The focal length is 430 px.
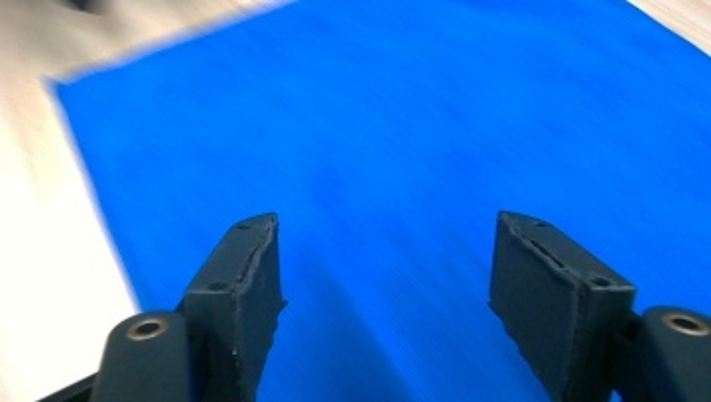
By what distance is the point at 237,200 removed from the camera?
17.5 cm

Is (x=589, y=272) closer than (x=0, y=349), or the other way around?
(x=589, y=272)

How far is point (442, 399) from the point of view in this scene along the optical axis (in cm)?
13.8

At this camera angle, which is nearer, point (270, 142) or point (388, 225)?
point (388, 225)

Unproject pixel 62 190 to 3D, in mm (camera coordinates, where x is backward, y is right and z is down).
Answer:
(-174, -121, -4)

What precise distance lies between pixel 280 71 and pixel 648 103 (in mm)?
186

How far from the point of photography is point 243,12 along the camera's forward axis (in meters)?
0.242

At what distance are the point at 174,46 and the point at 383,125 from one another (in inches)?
4.70

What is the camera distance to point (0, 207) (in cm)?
16.8

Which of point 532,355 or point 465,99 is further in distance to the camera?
point 465,99

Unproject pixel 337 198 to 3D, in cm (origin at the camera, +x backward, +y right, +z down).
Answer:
(-17.7, -0.7, -0.1)

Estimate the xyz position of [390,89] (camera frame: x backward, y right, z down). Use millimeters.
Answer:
(-213, 17, -55)

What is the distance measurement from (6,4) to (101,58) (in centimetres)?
7.7

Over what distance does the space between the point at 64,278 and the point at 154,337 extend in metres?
0.121

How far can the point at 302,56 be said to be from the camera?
0.224 m

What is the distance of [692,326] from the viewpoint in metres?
0.063

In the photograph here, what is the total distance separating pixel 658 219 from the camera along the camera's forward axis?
0.179 metres

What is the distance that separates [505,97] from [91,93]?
0.658 feet

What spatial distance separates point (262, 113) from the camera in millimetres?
201

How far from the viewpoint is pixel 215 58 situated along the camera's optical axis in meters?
0.221

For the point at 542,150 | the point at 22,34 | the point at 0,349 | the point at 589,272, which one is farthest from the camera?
the point at 22,34

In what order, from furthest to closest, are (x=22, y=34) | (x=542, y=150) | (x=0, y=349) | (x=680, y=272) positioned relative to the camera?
(x=22, y=34), (x=542, y=150), (x=680, y=272), (x=0, y=349)

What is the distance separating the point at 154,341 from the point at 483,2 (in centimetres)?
26.2
